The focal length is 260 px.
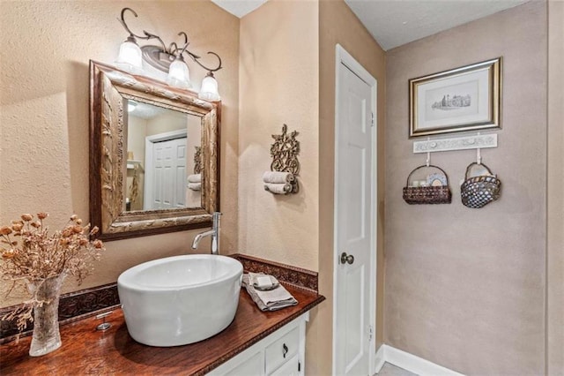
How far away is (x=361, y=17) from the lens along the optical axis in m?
1.68

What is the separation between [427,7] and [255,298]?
1.95 meters

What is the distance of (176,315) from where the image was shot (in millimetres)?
860

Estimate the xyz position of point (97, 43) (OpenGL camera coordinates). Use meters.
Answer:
(-0.79, 0.62, -1.13)

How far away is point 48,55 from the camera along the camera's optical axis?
100cm

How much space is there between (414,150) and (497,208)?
0.63 metres

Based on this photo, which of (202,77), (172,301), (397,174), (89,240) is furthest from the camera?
(397,174)

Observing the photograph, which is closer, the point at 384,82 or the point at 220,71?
the point at 220,71

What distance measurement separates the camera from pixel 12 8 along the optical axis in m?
0.93

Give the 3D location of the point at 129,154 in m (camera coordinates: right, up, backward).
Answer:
(-0.72, 0.16, -1.24)

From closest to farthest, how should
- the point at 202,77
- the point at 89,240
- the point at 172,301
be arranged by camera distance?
the point at 172,301, the point at 89,240, the point at 202,77

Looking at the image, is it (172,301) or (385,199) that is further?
(385,199)

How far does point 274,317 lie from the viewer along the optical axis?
3.61 feet

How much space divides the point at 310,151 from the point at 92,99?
3.25ft

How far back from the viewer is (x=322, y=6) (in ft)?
4.41

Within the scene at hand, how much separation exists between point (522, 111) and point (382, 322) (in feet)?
5.72

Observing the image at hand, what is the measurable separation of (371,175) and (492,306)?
1.12m

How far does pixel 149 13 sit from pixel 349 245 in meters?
1.65

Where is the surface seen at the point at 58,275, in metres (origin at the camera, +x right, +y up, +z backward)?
(-0.74, -0.29, -0.87)

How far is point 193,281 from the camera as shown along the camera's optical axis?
1.27 m

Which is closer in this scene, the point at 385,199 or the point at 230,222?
the point at 230,222

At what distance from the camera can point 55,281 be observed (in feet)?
2.83

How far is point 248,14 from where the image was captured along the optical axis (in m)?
1.66
